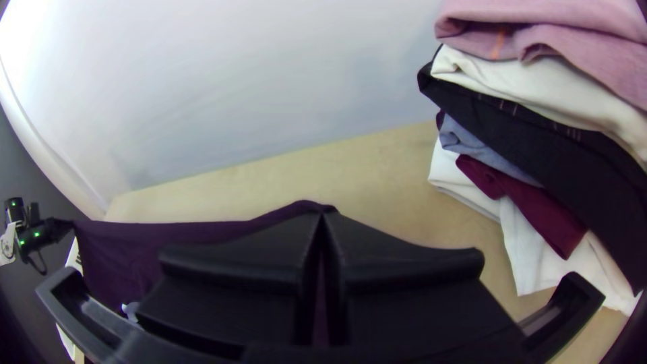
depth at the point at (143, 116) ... 403 mm
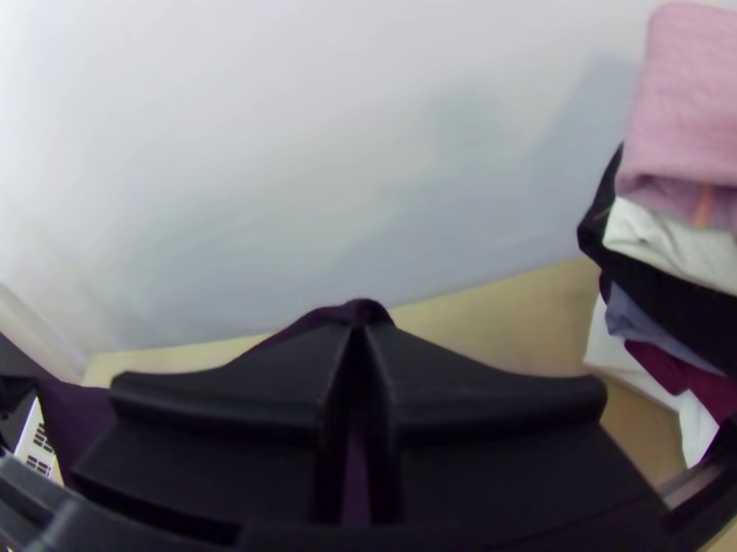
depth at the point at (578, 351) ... 228 mm
